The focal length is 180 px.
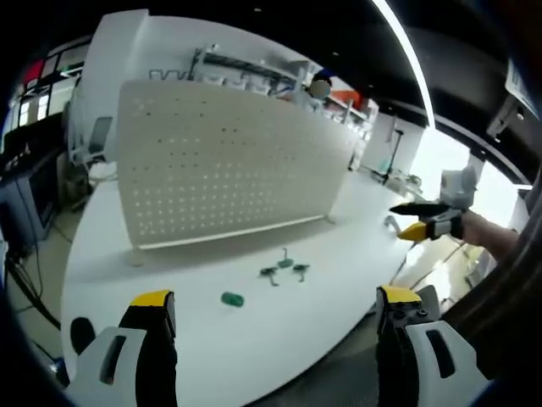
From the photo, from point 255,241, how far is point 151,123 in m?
0.395

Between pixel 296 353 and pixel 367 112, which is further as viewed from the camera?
pixel 367 112

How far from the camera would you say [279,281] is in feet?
1.292

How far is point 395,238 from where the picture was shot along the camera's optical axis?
0.724m

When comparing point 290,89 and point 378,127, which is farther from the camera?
point 378,127

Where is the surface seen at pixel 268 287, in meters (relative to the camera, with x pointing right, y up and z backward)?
(-0.010, -0.177, -0.373)

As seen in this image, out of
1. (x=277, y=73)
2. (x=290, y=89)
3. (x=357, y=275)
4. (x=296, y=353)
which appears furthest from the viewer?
(x=290, y=89)

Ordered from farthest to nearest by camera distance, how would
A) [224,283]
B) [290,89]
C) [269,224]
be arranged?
[290,89] > [269,224] > [224,283]

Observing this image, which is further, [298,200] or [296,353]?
[298,200]

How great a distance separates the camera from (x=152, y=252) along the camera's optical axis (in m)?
0.356

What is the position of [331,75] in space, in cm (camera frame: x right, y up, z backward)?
(130.8, 297.4, -310.4)

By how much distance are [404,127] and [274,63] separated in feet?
13.285

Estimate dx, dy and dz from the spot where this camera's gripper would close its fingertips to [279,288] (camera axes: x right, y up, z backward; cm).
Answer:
(1.7, -13.1, -25.0)

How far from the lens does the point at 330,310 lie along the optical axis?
1.119ft

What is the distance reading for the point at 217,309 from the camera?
0.960 ft

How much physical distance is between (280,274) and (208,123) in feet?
1.214

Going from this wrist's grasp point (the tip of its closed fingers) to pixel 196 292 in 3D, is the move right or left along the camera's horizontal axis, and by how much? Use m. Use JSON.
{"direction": "left", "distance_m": 0.152}

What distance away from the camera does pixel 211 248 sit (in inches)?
16.92

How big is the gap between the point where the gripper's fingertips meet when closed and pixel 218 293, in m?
0.260

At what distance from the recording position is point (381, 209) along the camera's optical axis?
1031 mm

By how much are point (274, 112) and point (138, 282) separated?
480 mm

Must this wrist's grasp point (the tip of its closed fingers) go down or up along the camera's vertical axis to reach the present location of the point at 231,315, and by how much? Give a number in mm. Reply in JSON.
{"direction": "down", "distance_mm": 153}

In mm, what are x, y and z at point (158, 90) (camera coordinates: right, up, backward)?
(-200, 203, -216)

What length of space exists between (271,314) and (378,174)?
2.341m

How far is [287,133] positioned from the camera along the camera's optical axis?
423 mm

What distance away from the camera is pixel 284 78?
2452 millimetres

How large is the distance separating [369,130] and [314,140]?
194.73 inches
